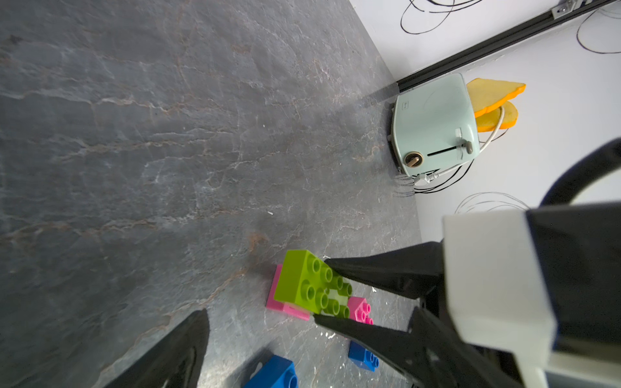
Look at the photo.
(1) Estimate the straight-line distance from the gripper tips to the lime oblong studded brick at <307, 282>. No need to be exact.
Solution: 4 centimetres.
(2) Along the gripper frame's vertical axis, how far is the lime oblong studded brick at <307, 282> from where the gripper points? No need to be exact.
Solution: 2 centimetres down.
